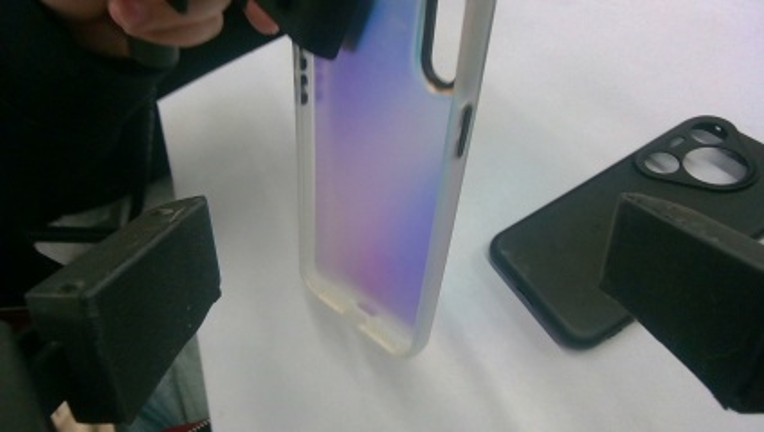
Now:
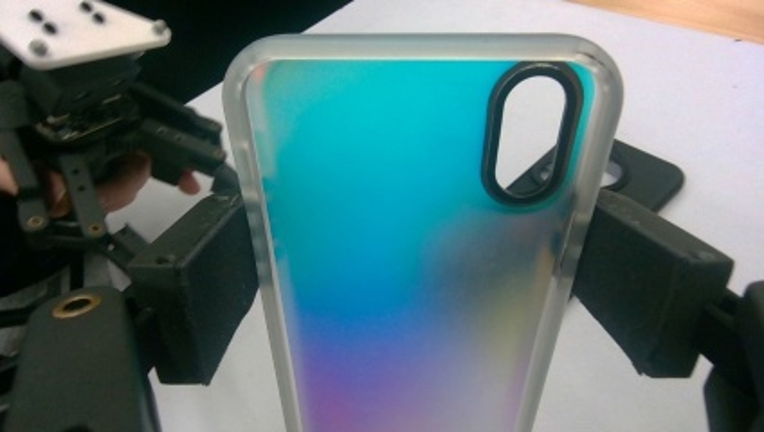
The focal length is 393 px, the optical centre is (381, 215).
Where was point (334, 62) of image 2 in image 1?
out of view
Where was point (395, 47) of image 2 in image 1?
out of view
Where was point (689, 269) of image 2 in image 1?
on the gripper
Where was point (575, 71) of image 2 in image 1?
out of view
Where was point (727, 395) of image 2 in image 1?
on the gripper
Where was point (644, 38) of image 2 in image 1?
out of view
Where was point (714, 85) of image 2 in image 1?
out of view
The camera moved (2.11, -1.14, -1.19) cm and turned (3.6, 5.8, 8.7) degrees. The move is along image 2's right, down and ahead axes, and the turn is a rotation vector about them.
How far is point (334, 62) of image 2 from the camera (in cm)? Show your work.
Match in image 1: out of view, so can't triangulate
Depth by eye ≈ 6.9 cm
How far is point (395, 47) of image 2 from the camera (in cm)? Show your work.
Match in image 1: out of view, so can't triangulate
Depth by eye ≈ 6.8 cm
